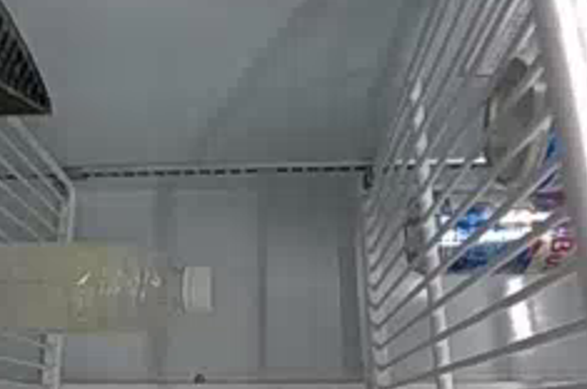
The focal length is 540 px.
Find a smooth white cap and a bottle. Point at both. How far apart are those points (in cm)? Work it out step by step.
Smooth white cap: at (196, 273), depth ≈ 33.6 cm
Bottle: at (81, 285), depth ≈ 32.2 cm
Difference in the image plane ≈ 6.7 cm
Depth difference = 33.6 - 32.2 = 1.4 cm
Straight-line distance = √(difference in the image plane² + depth difference²) = √(6.7² + 1.4²) = 6.8 cm
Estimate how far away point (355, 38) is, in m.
0.329
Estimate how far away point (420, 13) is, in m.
0.307
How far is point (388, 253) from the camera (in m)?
0.457
